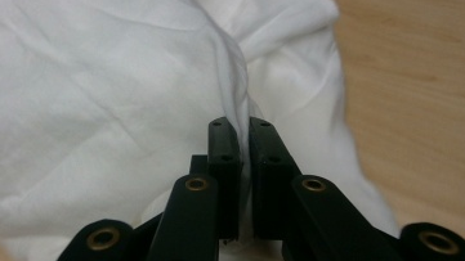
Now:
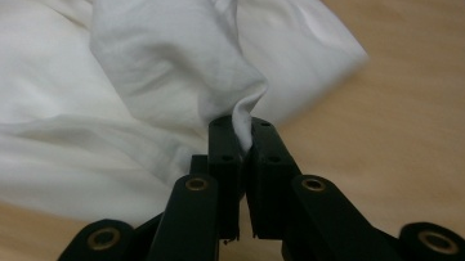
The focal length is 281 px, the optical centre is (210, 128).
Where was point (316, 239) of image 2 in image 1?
on the gripper
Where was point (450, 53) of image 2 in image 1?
out of view
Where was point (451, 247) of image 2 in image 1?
on the gripper
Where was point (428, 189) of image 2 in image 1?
out of view
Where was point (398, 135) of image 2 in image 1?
out of view
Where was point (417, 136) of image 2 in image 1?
out of view
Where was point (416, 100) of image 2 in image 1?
out of view
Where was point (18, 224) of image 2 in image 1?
hidden
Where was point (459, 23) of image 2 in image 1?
out of view
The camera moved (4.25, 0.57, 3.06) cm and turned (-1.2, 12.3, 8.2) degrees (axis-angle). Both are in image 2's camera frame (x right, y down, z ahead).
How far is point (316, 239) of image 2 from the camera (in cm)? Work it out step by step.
Match in image 1: it moves with the camera, so can't triangulate
Depth ≈ 5.9 cm
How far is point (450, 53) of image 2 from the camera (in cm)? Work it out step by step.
Match in image 1: out of view, so can't triangulate
Depth ≈ 22.3 cm
